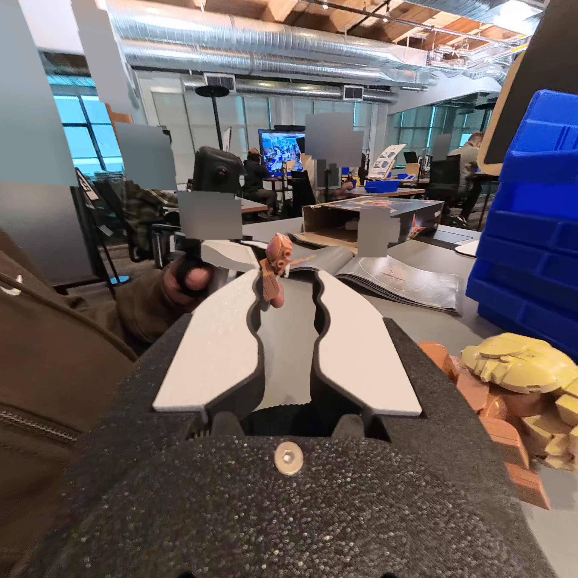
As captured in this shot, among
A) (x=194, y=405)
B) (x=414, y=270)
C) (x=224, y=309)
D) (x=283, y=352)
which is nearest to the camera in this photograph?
(x=194, y=405)

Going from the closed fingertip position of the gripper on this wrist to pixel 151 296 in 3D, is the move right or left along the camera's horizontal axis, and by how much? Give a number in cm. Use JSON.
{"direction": "left", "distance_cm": 14.8}

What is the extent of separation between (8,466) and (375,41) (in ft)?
22.01

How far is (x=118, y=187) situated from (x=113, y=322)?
2.44m

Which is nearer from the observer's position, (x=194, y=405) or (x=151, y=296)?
(x=194, y=405)

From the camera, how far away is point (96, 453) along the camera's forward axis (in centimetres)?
5.3

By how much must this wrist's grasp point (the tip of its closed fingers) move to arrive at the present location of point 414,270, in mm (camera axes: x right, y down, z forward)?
(215, -23, 270)

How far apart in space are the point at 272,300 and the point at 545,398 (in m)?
0.18

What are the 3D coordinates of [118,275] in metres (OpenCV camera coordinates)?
(-1.822, -0.140, 2.586)

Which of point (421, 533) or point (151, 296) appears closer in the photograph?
point (421, 533)

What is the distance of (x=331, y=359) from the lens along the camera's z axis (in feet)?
0.25

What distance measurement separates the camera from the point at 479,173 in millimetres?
3283

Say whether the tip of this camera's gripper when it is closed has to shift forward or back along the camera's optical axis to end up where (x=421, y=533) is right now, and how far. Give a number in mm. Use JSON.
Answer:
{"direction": "back", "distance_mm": 103}

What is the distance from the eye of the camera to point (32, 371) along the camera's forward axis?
151 millimetres

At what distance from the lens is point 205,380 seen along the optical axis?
69 mm

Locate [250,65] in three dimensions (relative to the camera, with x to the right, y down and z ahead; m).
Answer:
(-0.714, -4.195, 4.545)

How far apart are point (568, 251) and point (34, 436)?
384mm

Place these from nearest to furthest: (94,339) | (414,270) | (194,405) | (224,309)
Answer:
(194,405), (224,309), (94,339), (414,270)

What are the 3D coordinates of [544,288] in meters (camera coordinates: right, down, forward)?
(0.233, 0.000, 0.221)

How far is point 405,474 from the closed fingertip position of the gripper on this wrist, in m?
0.11

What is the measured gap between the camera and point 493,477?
2.02 inches

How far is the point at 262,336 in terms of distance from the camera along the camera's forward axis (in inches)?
11.29

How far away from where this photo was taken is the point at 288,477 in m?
0.05

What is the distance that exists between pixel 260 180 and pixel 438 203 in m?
3.98

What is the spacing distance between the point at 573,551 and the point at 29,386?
0.996 feet

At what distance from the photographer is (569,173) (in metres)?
0.19

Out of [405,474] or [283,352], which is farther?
[283,352]
